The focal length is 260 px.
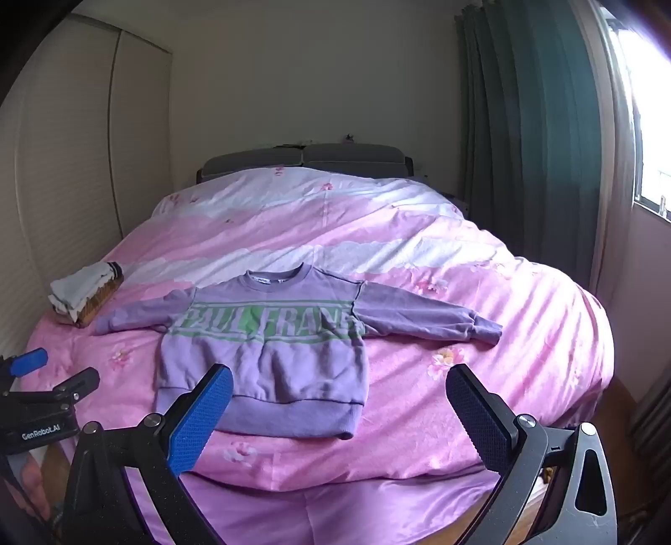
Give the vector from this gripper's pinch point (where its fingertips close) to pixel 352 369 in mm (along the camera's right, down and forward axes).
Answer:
(20, 84, 235)

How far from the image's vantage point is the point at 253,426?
29.5 cm

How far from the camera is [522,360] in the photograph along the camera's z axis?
1.168 ft

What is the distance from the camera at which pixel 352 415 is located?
305 mm

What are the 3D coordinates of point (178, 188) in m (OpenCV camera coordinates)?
(-1.642, -1.023, 2.143)

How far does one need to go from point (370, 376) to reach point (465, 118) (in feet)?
8.612

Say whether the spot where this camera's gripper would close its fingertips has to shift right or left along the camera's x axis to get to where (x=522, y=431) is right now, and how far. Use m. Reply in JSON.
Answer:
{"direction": "right", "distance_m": 0.057}

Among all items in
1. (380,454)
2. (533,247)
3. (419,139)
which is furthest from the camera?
(419,139)

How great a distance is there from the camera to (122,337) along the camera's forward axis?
0.404 m

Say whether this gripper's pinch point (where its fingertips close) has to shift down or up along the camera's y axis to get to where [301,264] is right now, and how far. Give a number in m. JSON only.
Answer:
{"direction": "up", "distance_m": 0.094}

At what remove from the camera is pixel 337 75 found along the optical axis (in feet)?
5.956

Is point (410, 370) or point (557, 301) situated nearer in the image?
point (410, 370)

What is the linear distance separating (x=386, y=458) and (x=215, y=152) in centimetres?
265.1

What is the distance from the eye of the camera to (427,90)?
1.896 meters

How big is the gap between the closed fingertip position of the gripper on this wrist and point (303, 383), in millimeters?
242

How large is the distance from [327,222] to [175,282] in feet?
1.561

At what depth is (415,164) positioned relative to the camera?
225.3cm

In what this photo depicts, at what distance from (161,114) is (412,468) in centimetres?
293.9

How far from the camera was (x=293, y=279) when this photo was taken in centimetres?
57.4

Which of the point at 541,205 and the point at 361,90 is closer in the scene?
the point at 541,205

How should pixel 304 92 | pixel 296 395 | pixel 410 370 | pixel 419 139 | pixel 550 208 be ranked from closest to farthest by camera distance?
pixel 296 395, pixel 410 370, pixel 550 208, pixel 304 92, pixel 419 139

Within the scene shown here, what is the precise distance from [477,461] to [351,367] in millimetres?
248

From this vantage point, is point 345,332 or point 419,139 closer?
point 345,332

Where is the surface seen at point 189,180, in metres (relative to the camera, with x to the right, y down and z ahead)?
(-1.501, -1.085, 2.129)

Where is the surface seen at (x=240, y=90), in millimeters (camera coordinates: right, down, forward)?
(-927, -1881, 1788)

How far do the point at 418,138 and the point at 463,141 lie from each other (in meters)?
0.463

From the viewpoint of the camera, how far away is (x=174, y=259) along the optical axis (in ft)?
2.263
